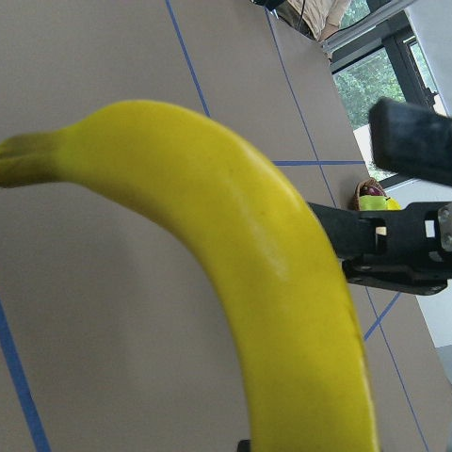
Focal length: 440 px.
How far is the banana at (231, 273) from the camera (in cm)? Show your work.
True span ≈ 12.3 cm
Endpoints: (83, 121), (374, 421)
Span in the image = sqrt((374 - 83)^2 + (421 - 121)^2) = 418 px
Depth = focal length * true span / span in the image = 440 * 12.3 / 418 = 12.9 cm
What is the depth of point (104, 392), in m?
0.390
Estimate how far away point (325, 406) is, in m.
0.106
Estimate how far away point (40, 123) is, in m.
0.423
